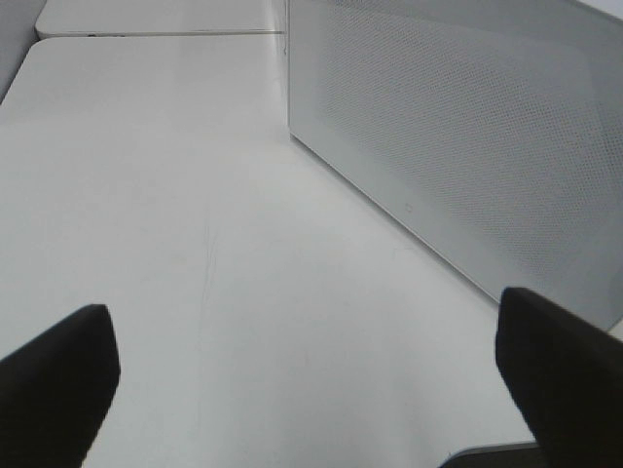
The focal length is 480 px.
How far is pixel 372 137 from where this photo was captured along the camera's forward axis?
1.428 feet

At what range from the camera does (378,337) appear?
38.9 cm

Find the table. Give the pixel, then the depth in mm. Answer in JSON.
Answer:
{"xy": [195, 244], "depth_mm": 447}

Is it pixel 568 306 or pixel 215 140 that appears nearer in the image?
pixel 568 306

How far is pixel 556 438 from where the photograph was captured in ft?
0.33

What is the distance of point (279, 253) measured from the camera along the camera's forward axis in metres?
0.44

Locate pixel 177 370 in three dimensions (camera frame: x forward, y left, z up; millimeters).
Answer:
(367, 100, -119)

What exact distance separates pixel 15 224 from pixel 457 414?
42.1 centimetres

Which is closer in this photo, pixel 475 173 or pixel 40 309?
pixel 475 173

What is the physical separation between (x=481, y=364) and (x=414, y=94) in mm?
216

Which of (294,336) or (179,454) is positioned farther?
(294,336)

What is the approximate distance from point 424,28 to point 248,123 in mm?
278

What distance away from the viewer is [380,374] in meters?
0.37

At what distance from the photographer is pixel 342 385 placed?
36.2 cm

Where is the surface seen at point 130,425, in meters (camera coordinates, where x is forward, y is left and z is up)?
(0.340, 0.125, -0.149)

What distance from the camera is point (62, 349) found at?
9.6 centimetres

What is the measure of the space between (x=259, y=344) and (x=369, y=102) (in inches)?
8.74

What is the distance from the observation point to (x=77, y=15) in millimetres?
724
